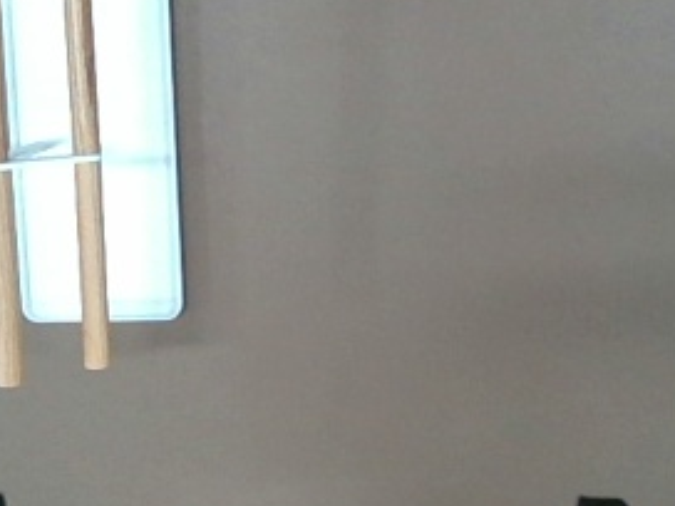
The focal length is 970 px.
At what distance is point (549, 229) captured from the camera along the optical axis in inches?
24.92

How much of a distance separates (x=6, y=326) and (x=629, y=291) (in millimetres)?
391

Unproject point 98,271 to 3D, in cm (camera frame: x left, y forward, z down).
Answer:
(13.6, 55.2, 1.0)

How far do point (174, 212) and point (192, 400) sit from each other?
0.130 m

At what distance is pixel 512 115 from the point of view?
0.619 meters

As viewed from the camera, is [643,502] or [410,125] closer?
[410,125]

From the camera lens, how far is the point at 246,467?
0.668m

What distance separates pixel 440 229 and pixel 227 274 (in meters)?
0.144

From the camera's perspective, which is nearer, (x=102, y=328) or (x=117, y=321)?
(x=102, y=328)

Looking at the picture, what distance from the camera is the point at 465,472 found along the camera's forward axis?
2.184ft

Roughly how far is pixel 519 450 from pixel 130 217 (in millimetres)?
305

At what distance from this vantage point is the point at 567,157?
0.624 meters

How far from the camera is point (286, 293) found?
2.115 ft

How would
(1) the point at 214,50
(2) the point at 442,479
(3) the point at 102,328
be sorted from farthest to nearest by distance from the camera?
(2) the point at 442,479
(1) the point at 214,50
(3) the point at 102,328

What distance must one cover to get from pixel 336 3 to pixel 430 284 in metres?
0.193

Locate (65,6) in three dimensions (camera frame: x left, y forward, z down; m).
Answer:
(0.145, 0.508, -0.132)

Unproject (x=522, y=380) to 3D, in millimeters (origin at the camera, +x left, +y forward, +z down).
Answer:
(-125, 653, 85)

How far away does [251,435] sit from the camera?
664 millimetres

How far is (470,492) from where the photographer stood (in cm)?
66.8

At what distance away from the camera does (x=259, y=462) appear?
667 millimetres

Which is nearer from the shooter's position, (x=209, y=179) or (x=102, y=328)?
(x=102, y=328)

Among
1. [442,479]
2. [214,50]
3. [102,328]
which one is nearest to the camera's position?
[102,328]

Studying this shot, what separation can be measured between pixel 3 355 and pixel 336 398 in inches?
8.88
